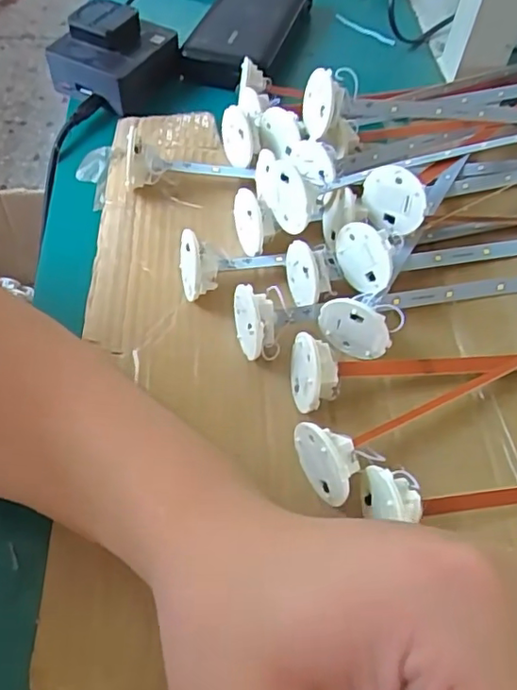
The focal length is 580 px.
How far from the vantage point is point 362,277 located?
31.2 cm

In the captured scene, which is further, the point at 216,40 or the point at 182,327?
the point at 216,40

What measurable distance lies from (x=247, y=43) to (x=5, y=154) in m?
1.407

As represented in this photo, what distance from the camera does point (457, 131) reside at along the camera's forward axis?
399 mm

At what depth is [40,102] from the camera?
6.077 feet

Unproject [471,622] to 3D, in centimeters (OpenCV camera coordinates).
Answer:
(3.9, 5.1, 10.5)

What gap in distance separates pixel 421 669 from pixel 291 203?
248 millimetres

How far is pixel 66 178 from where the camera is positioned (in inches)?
15.91

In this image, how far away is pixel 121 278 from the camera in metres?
0.343

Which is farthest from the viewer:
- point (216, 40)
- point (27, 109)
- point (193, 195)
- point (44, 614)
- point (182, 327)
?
point (27, 109)

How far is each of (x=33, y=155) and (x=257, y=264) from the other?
151.7cm

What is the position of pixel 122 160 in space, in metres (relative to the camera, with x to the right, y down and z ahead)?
(-0.094, -0.126, 0.396)

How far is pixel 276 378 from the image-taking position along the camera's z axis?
30.5 cm

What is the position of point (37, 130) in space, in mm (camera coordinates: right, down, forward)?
(-669, -648, 1743)

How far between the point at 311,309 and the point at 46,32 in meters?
2.282

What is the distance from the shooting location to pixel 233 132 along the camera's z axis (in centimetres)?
37.5

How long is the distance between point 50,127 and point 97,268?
1.608 metres

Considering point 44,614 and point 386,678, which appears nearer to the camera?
point 386,678

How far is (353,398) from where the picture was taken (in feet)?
1.017

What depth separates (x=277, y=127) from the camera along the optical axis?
37.6 cm

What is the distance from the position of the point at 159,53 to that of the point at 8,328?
0.946ft

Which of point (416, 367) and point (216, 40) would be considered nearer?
point (416, 367)

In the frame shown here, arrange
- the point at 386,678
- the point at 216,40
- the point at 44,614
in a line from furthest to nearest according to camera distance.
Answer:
the point at 216,40 > the point at 44,614 > the point at 386,678
